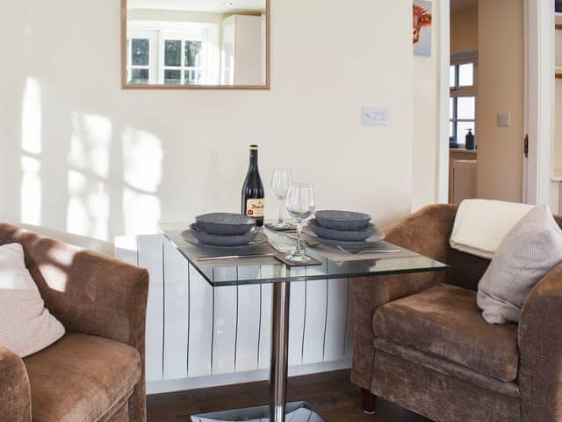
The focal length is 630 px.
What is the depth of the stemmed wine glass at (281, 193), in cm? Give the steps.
Endpoints: (282, 168), (278, 227)
Actual size: about 22.4 cm
Size in pixels = sqrt((282 - 278)^2 + (227 - 168)^2) = 59 px
Depth = focal length * actual size / size in pixels = 630 * 22.4 / 59 = 239.2 cm
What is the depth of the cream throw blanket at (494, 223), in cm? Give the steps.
Endpoints: (457, 207), (533, 206)
Actual size: about 31.6 cm
Size in pixels = sqrt((533 - 457)^2 + (207 - 206)^2) = 76 px
Depth = focal length * actual size / size in pixels = 630 * 31.6 / 76 = 261.9 cm
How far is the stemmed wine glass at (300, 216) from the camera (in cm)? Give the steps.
Endpoints: (301, 183), (301, 262)
Actual size: about 23.8 cm
Size in pixels = 262 - 183 = 79 px
Depth = focal length * actual size / size in pixels = 630 * 23.8 / 79 = 189.8 cm
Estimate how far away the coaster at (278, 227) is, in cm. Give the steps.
Endpoints: (264, 226), (296, 227)
Actual size: about 11.9 cm
Size in pixels = sqrt((296 - 264)^2 + (227 - 226)^2) = 32 px
Depth = focal length * actual size / size in pixels = 630 * 11.9 / 32 = 234.3 cm
